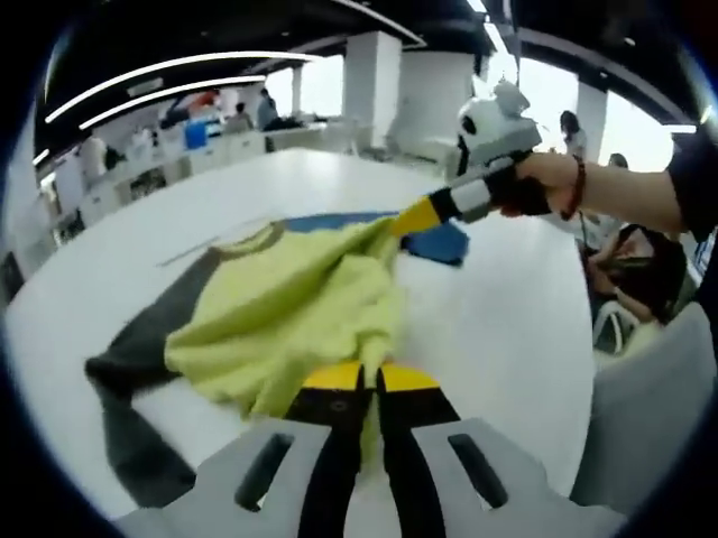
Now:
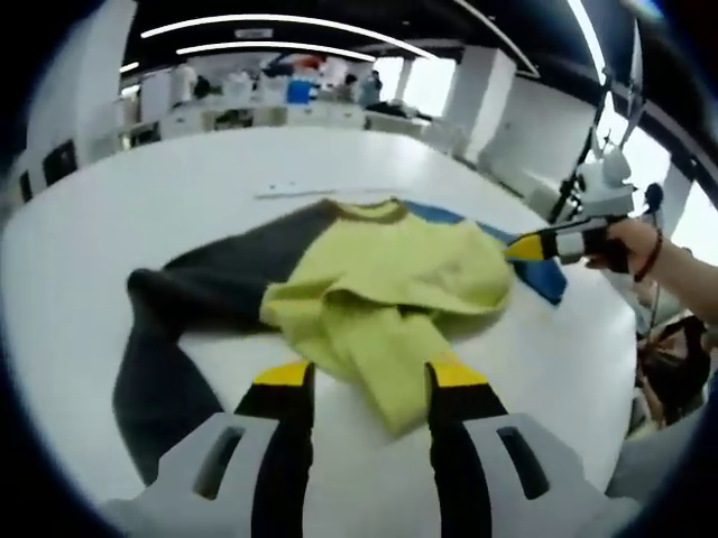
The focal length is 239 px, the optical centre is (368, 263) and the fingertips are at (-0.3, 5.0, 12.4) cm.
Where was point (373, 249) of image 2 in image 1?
[252, 279]
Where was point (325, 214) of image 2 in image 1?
[209, 262]
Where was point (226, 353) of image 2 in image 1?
[161, 404]
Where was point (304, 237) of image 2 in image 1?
[195, 289]
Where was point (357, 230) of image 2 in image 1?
[238, 266]
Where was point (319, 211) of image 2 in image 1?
[203, 261]
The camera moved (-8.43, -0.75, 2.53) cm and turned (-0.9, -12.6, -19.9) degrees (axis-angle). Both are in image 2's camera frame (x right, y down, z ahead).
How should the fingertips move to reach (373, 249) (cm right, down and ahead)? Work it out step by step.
Match in image 1: (252, 279)
Lens distortion: too large to triangulate
Depth ≈ 25.4 cm
Right of the camera = (x - centre x) · depth / focal length = (373 - 368) · 25.4 / 239 = 0.5 cm
Down from the camera = (y - centre y) · depth / focal length = (249 - 263) · 25.4 / 239 = -1.5 cm
From the fingertips = (right, down, depth) - fingertips = (0.5, -1.5, 25.4) - (-0.3, 5.0, 12.4) = (0.8, -6.5, 13.0) cm
Is that point where the fingertips would close? no
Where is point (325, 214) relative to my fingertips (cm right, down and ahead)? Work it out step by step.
Match in image 1: (209, 262)
Lens distortion: too large to triangulate
Depth ≈ 28.9 cm
Right of the camera ≈ -5.2 cm
Down from the camera ≈ -6.1 cm
From the fingertips = (right, down, depth) - fingertips = (-5.2, -6.1, 28.9) - (-0.3, 5.0, 12.4) = (-4.9, -11.1, 16.5) cm
Is that point where the fingertips would close? no
